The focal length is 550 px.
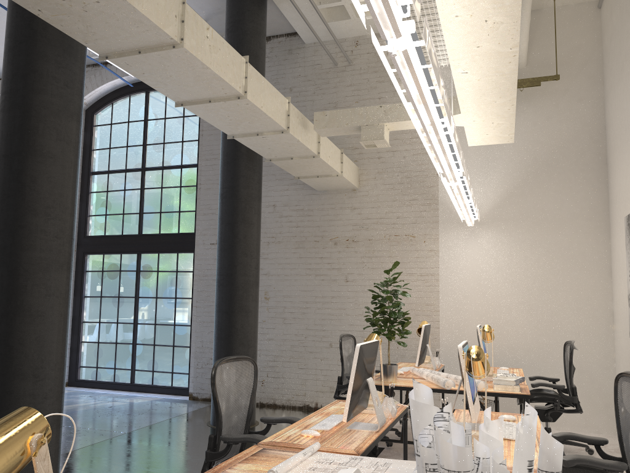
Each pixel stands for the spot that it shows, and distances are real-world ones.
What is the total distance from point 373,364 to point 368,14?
5503 millimetres

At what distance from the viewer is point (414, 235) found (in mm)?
7176

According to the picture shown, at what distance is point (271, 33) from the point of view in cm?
814

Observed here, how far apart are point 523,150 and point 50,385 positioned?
19.1 ft

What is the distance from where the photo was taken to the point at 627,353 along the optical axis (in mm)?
5623

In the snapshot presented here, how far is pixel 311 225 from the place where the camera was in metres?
7.67

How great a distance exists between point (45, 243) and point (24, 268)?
0.65ft

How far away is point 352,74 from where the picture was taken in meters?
7.72

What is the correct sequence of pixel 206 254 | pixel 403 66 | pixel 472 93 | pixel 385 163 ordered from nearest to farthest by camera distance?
pixel 403 66, pixel 472 93, pixel 385 163, pixel 206 254

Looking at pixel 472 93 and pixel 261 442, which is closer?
pixel 261 442

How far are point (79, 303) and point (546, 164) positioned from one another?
24.6ft

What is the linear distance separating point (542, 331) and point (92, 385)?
22.6 feet

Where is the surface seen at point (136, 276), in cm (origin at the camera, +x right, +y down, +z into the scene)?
(-291, 52, 888)

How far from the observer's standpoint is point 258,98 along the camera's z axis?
4438 millimetres

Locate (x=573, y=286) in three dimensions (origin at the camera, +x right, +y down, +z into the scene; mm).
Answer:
(3071, 496, 6492)

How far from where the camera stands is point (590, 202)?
6530 mm

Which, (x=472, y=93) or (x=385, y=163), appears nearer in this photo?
(x=472, y=93)

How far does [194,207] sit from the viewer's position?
8.70m

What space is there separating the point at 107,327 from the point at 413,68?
802 cm

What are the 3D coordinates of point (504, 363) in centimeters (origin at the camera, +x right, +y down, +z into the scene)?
(231, 145, 665)

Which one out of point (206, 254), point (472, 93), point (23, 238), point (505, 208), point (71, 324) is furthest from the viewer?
point (71, 324)

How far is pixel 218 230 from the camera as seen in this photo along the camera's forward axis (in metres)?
6.60
